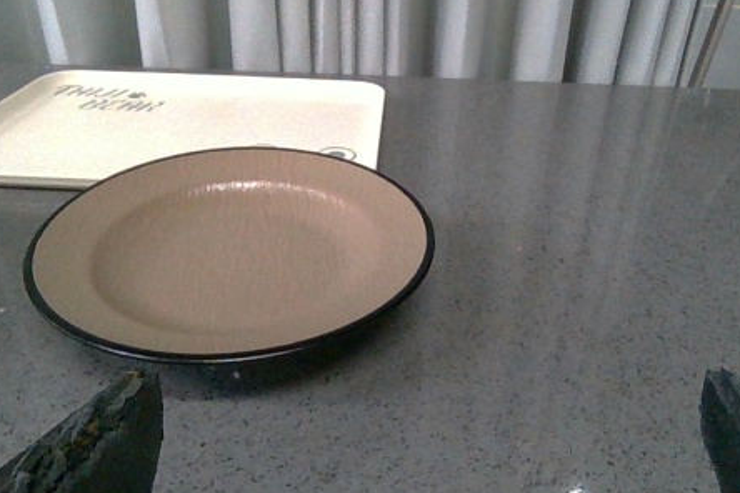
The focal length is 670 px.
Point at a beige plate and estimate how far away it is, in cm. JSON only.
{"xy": [232, 250], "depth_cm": 40.3}
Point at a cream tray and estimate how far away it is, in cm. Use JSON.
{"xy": [149, 120], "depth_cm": 64.0}
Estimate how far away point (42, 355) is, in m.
0.349
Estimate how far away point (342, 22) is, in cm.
75.8
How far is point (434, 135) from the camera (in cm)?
63.1
